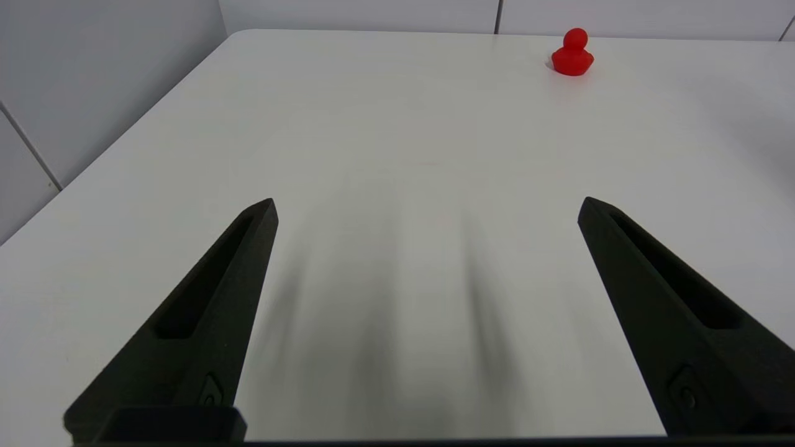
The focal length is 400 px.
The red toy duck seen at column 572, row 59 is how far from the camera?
The z-distance from the camera to the red toy duck seen at column 572, row 59 is 45 centimetres.
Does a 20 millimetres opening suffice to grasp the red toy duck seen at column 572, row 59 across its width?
no
